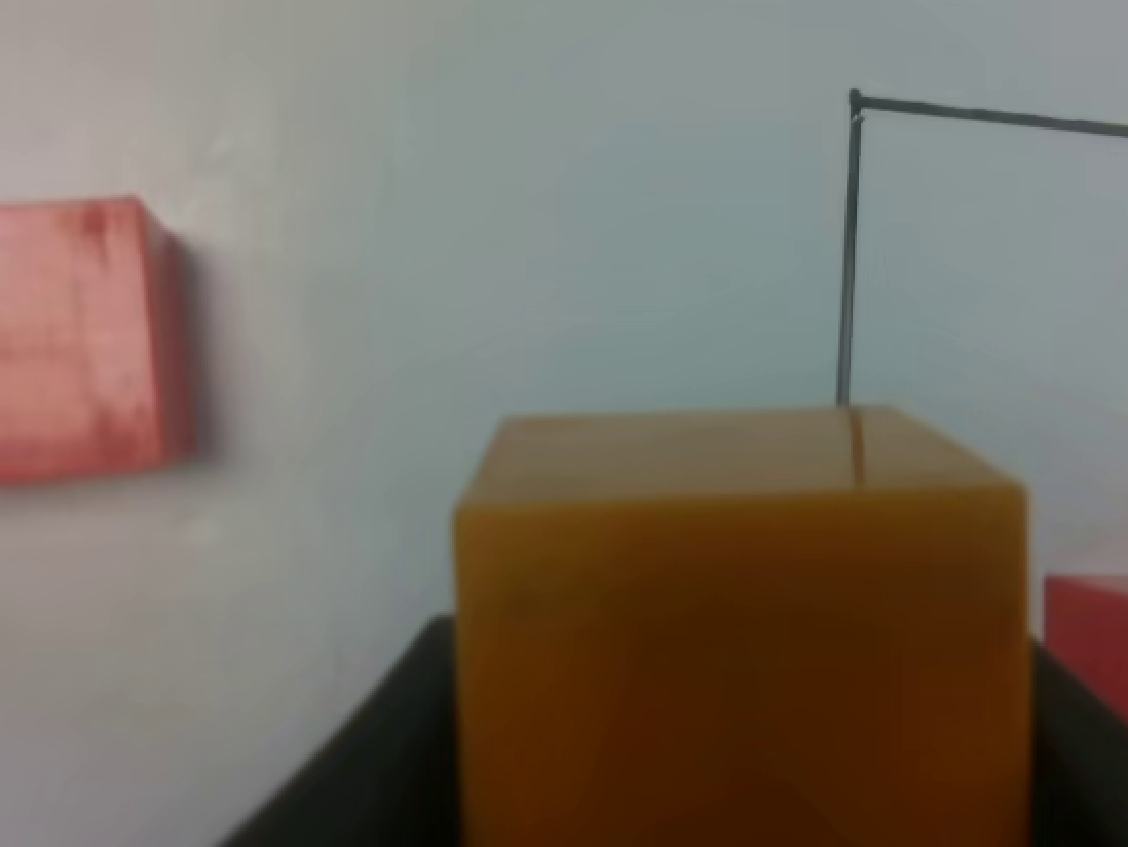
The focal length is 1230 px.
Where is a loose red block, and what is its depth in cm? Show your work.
Pixel: (83, 340)
Edge pixels: (87, 201), (100, 476)
Size in pixels = √((100 - 87)² + (476 - 201)²) = 275 px
Real size ≈ 4.3 cm
Distance from the camera = focal length × real size / size in pixels = 1230 × 4.3 / 275 = 19.2 cm
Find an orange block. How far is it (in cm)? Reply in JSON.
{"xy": [740, 623], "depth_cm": 9.5}
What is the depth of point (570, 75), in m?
0.25
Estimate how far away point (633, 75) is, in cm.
25.7
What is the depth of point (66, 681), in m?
0.22
